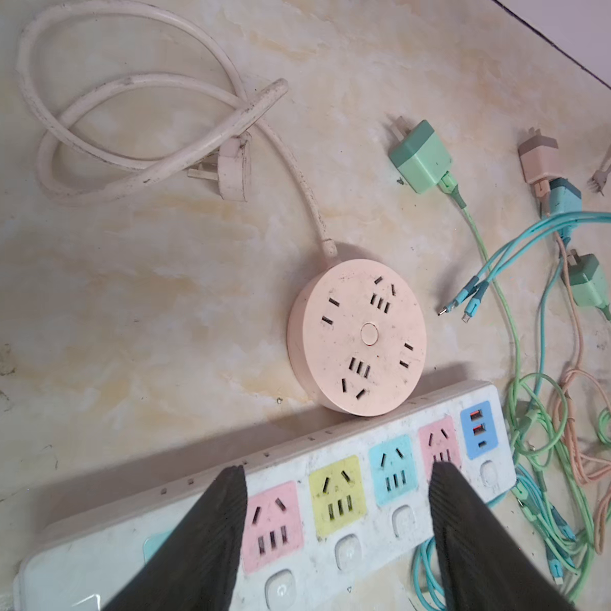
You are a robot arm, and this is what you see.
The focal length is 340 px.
Question: In the wrist view, how should the gripper be shifted to sit in line with the teal cube plug seen at (420, 158)? Report lengths in centimetres. Just the number. Use signs: + is right and down.
Answer: (7.6, -5.1)

Question: Camera-to-teal cube plug seen at (420, 158) range? Report lengths in centimetres. Just the number.
Answer: 29.4

